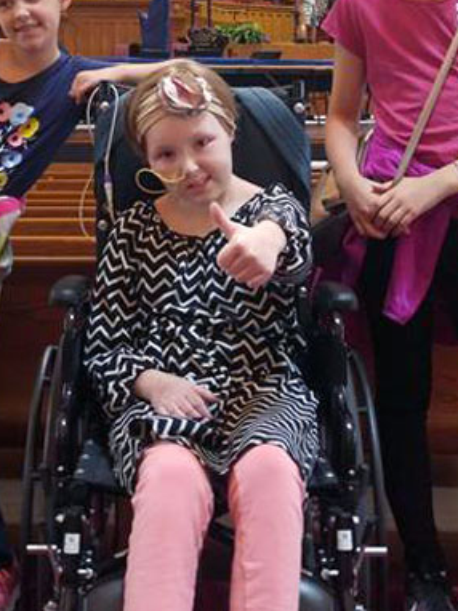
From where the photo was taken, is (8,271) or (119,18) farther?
(119,18)

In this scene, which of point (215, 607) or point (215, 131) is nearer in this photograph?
point (215, 131)

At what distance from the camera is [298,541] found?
1338 mm

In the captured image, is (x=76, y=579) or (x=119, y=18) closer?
(x=76, y=579)

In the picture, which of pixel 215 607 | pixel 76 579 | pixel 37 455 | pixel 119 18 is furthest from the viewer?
pixel 119 18

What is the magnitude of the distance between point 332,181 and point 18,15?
62cm

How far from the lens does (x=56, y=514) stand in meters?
1.41

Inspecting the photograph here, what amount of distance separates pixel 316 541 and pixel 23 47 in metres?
0.96

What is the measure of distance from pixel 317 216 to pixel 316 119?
14.0 feet

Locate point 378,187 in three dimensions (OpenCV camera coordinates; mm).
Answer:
(242, -192, 1733)

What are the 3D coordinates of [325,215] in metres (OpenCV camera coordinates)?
(0.17, -0.16, 1.89)

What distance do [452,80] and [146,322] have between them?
642 millimetres

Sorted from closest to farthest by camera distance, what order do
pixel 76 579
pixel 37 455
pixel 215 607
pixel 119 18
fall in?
1. pixel 76 579
2. pixel 37 455
3. pixel 215 607
4. pixel 119 18

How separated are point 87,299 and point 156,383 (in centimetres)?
25

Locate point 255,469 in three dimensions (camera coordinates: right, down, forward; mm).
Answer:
(33, 211, 1372)

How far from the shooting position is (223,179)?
61.9 inches

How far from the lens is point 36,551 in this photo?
1395 millimetres

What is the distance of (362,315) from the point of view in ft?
6.34

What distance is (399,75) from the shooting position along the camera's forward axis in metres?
1.77

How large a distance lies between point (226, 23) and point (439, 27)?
9.29 metres

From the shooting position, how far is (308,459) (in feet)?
4.73

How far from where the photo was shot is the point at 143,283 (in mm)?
1609

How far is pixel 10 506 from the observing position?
259cm
